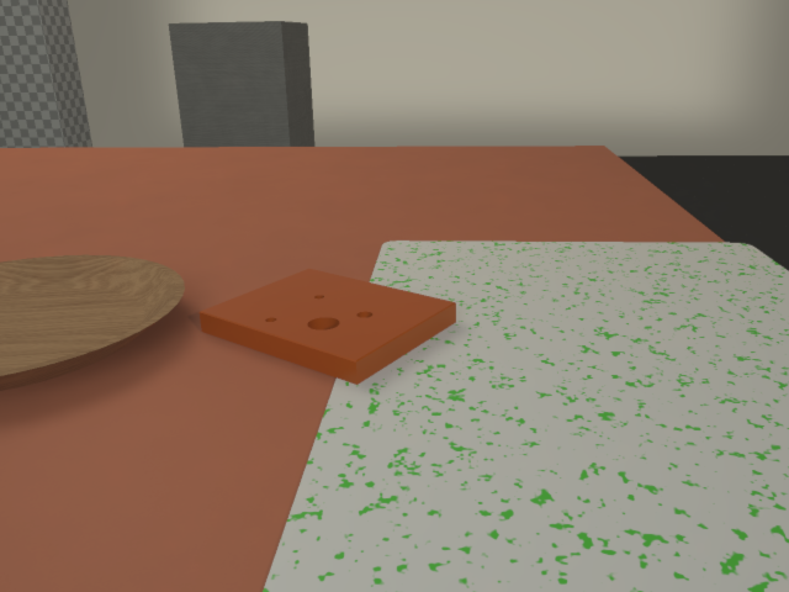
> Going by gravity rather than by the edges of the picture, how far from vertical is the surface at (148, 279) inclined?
roughly 53°
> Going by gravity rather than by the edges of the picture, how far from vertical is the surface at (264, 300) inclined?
roughly 90°
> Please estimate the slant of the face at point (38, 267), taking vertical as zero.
roughly 53°
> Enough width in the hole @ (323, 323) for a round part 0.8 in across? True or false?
false
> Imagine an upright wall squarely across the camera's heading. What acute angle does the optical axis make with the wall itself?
roughly 69°
